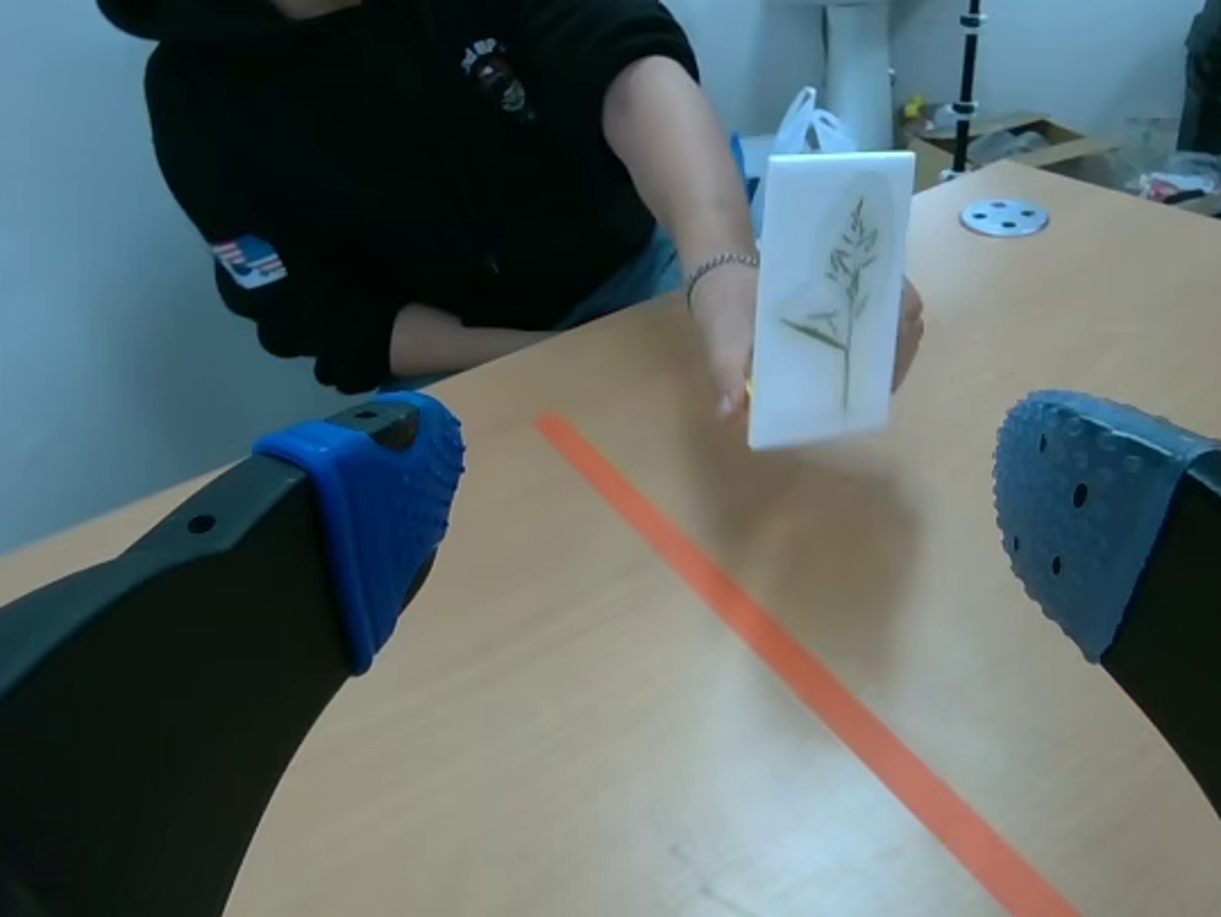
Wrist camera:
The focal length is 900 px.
Prompt: How far does the card extend at its longest, in cm?
Response: 13.7 centimetres

